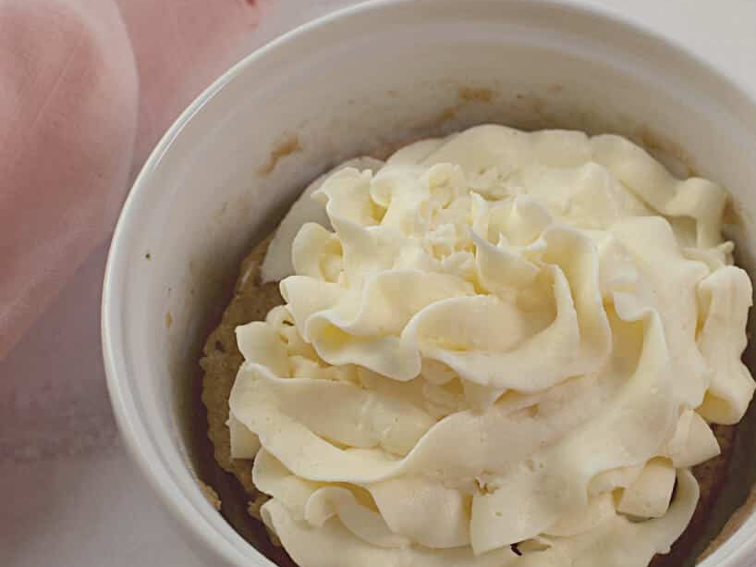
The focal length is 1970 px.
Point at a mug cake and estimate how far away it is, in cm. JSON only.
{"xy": [484, 377], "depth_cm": 23.2}
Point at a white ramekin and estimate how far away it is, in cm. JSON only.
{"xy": [386, 110], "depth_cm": 26.6}
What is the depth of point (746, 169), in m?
0.253
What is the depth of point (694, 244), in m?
0.259
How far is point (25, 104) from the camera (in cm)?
25.6
